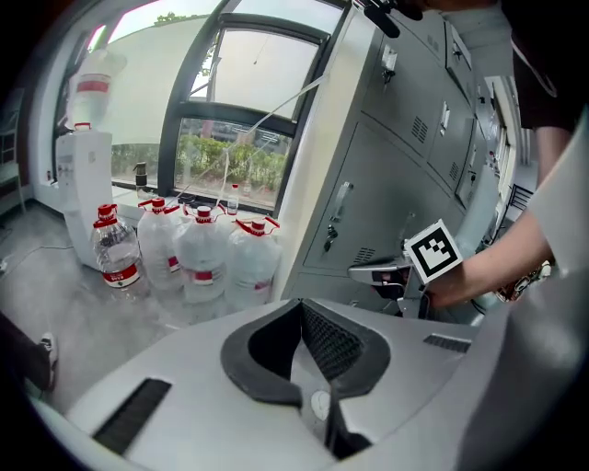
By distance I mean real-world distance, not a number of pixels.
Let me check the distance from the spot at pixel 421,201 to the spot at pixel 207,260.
Approximately 89 cm.
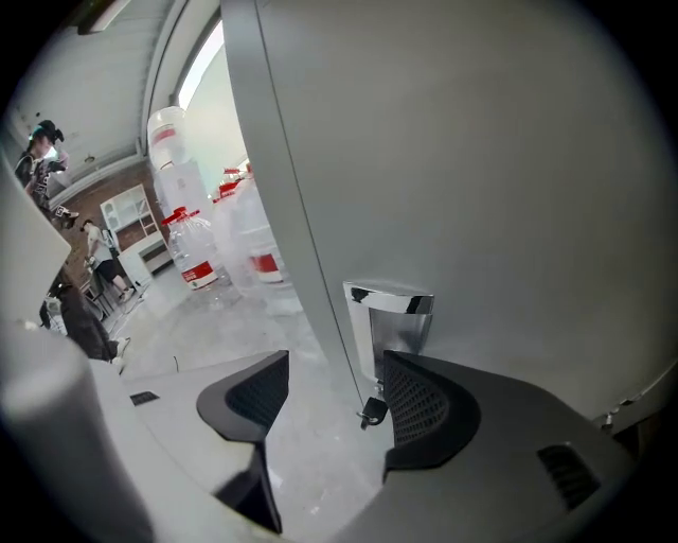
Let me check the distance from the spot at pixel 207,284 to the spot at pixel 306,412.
Approximately 66 cm.
